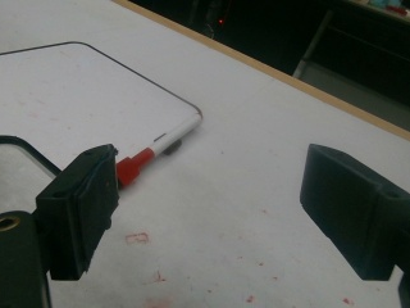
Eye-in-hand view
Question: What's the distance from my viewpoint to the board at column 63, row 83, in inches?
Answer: 10.5

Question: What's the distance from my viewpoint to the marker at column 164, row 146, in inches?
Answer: 9.2

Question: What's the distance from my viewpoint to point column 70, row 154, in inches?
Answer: 7.9

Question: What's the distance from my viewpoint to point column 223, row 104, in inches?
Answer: 13.0

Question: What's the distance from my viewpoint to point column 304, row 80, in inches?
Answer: 65.4

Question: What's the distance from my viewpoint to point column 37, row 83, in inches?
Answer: 10.1

